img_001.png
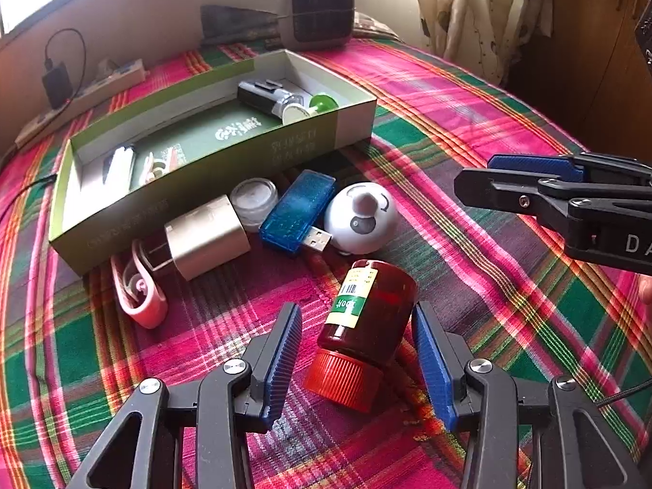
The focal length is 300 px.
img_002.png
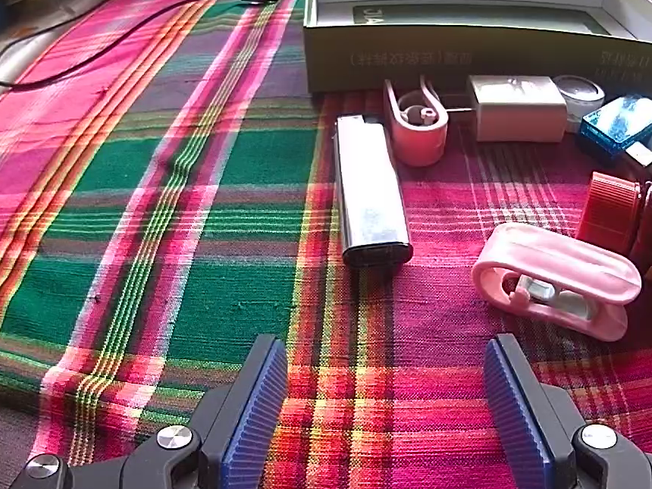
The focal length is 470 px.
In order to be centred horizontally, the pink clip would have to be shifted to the left.
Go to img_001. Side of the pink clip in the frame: left.
